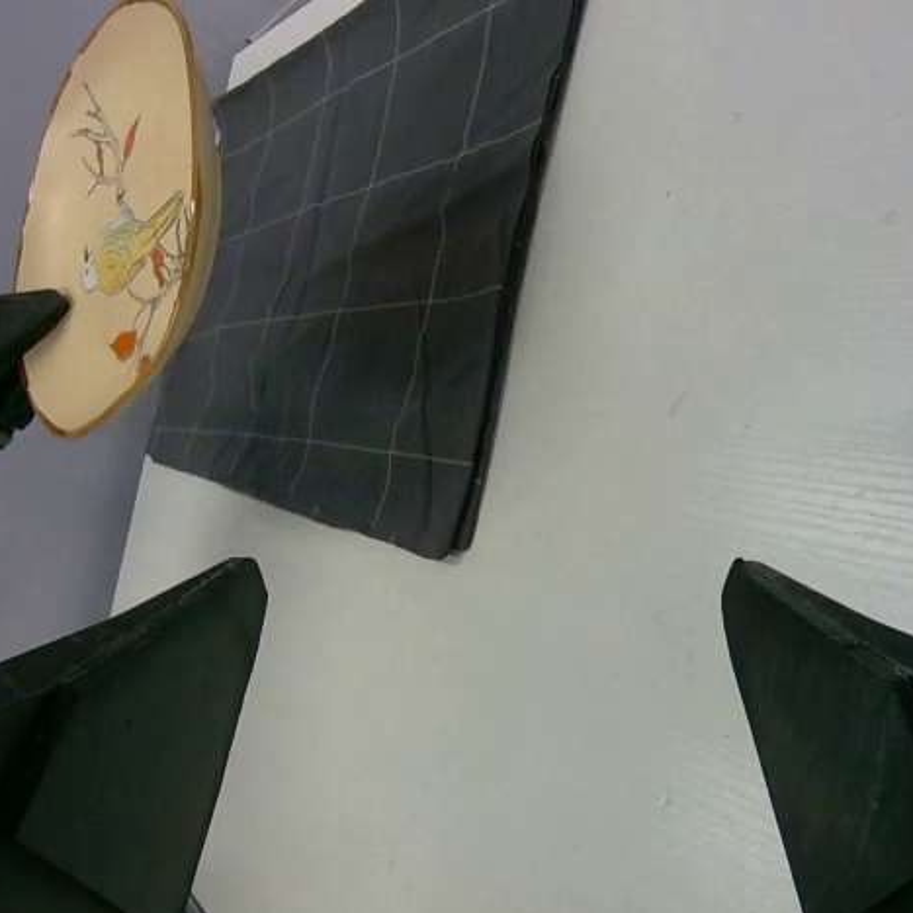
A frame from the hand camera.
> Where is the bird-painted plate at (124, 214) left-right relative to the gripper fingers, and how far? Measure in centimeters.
The left/right displacement of the bird-painted plate at (124, 214) relative to the tool tip is 17.4cm left.
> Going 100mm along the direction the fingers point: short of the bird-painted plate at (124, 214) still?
yes
